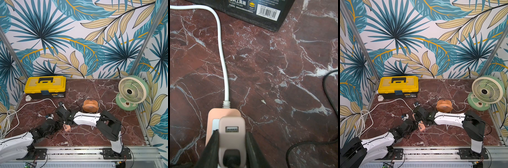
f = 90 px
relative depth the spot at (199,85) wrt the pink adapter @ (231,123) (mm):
79
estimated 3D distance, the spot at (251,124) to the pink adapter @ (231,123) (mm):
86
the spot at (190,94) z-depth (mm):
158
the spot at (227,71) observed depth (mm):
183
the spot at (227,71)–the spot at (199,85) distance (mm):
61
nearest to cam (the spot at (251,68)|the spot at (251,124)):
spot at (251,124)
